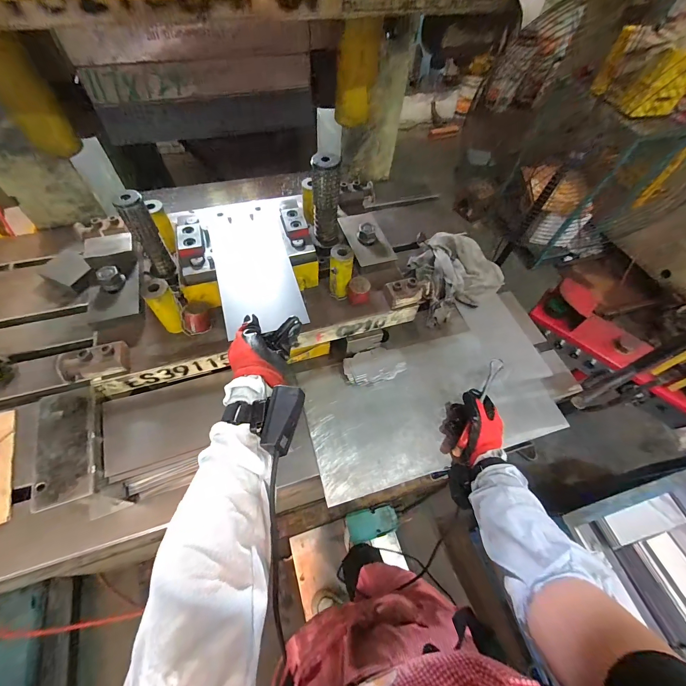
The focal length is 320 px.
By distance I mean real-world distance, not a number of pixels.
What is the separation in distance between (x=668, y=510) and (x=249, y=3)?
5.883ft

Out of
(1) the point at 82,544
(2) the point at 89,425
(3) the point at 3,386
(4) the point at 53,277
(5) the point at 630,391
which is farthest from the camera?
(5) the point at 630,391

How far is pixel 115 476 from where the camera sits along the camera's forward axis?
19.00 inches

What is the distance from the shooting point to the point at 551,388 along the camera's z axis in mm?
687

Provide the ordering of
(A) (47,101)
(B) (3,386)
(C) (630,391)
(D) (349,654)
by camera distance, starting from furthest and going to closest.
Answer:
(C) (630,391)
(B) (3,386)
(D) (349,654)
(A) (47,101)

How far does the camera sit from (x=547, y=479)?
1.891m

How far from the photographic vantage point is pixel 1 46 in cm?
25.1

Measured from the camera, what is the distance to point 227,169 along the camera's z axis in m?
2.092

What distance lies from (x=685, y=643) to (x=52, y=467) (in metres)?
1.757

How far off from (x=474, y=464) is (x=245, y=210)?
2.015 feet

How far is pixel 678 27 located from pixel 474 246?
1.935 m

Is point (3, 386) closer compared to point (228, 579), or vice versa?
point (228, 579)

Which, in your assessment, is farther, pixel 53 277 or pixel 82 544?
pixel 53 277

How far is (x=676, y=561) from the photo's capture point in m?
1.073

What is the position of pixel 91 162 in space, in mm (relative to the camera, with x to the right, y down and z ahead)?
(-672, -483, 864)

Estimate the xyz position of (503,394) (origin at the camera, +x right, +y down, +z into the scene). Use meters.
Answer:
(0.339, 0.108, 0.683)

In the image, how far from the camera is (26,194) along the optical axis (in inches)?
31.24

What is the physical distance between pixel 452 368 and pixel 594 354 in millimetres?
726

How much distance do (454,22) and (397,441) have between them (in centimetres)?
58.1

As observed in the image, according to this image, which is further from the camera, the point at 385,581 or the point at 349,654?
the point at 385,581

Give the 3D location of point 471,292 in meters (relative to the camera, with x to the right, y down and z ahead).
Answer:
(0.318, -0.124, 0.797)

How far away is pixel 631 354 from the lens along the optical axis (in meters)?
1.059

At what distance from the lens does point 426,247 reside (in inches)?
34.67
